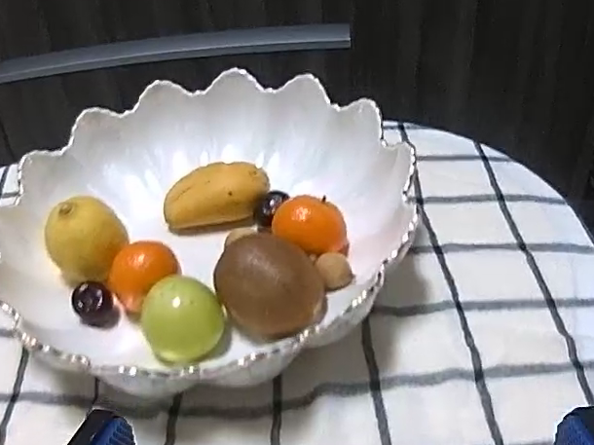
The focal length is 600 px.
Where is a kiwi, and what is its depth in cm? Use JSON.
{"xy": [266, 278], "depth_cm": 33.0}
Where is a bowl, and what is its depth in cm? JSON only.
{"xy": [320, 147], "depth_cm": 44.8}
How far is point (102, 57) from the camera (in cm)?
82.3
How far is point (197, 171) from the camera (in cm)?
42.1
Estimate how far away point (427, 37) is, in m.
0.838
